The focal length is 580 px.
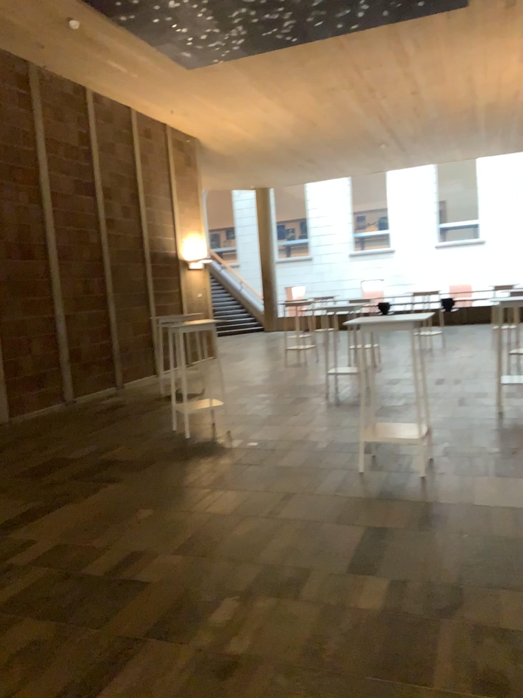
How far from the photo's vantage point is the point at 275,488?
14.0 feet

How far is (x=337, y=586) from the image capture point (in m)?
2.82

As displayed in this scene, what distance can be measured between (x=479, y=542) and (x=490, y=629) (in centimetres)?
83

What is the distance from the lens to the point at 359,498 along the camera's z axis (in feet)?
12.9

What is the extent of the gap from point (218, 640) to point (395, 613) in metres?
0.78

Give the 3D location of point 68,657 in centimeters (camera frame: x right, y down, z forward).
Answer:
(-81, 129, 243)

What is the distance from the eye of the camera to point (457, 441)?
4949mm

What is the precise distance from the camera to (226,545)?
3.35 metres

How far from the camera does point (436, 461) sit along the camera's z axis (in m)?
4.58

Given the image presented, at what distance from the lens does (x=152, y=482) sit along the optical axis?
15.0 feet

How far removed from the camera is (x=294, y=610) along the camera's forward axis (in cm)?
263

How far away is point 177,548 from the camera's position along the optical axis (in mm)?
3373

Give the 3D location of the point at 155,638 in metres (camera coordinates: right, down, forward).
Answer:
(-0.46, 1.25, 2.52)

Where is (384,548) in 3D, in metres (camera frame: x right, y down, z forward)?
(0.66, 1.10, 3.18)
